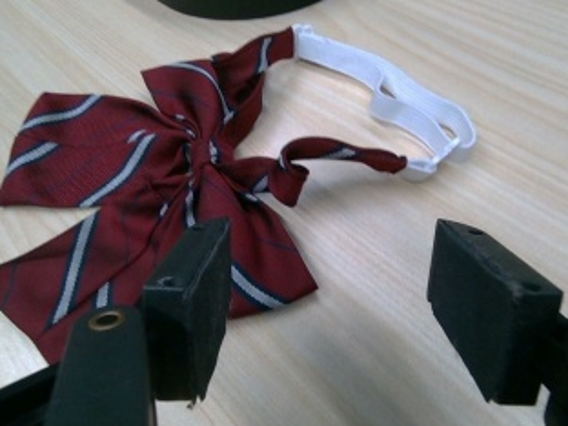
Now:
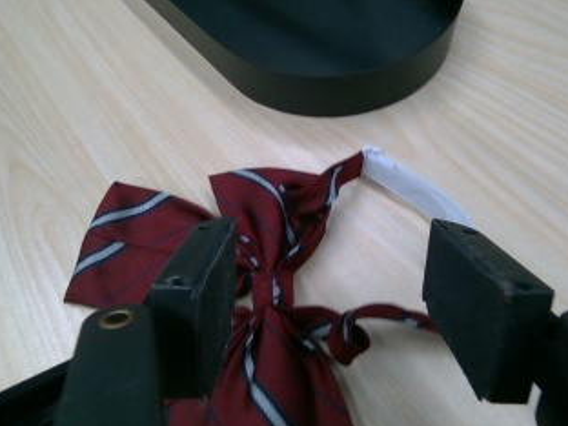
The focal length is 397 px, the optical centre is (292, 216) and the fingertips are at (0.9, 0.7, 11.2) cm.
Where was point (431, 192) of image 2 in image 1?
[365, 58]
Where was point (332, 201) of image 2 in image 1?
[264, 68]
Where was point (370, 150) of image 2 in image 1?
[300, 28]
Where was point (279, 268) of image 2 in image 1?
[216, 134]
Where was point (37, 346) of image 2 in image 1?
out of view
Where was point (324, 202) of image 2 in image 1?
[257, 69]
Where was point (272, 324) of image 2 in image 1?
[211, 179]
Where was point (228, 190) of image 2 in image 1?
[162, 81]
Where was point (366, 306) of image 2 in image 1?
[302, 139]
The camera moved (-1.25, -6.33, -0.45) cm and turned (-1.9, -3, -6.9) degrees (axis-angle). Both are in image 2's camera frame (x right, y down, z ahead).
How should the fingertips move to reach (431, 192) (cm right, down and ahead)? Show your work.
In image 1: (365, 58)
Lens distortion: small
Without the rotation = (365, 58) rotated by (1.9, 3, 6.9) degrees = (408, 52)
Shift in y = 52 − 192 = -140 px
Pixels from centre = 52 − 216 = -164 px
Depth = (focal length × move down − pixels from centre × move ahead) / shift = (397 × (-6.33) − (-164) × (-0.45)) / (-140) = (-2513.01 − 73.8) / (-140) = -2586.81 / (-140) = 18.5 cm
Right of the camera = (x − centre x) × depth / focal length = (431 − 292) × 18.5 / 397 = 6.5 cm
Down from the camera = (y − centre y) × depth / focal length = (192 − 216) × 18.5 / 397 = -1.1 cm
From the fingertips = (right, down, depth) − fingertips = (6.5, -1.1, 18.5) − (0.9, 0.7, 11.2) = (5.6, -1.8, 7.3) cm
Between the fingers? no
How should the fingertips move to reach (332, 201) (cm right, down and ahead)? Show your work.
In image 1: (264, 68)
Lens distortion: small
Without the rotation = (264, 68) rotated by (1.9, 3, 6.9) degrees = (304, 52)
Shift in y = 52 − 201 = -149 px
Pixels from centre = 52 − 216 = -164 px
Depth = (focal length × move down − pixels from centre × move ahead) / shift = (397 × (-6.33) − (-164) × (-0.45)) / (-149) = (-2513.01 − 73.8) / (-149) = -2586.81 / (-149) = 17.4 cm
Right of the camera = (x − centre x) × depth / focal length = (332 − 292) × 17.4 / 397 = 1.8 cm
Down from the camera = (y − centre y) × depth / focal length = (201 − 216) × 17.4 / 397 = -0.7 cm
From the fingertips = (right, down, depth) − fingertips = (1.8, -0.7, 17.4) − (0.9, 0.7, 11.2) = (0.9, -1.4, 6.2) cm
Between the fingers? no
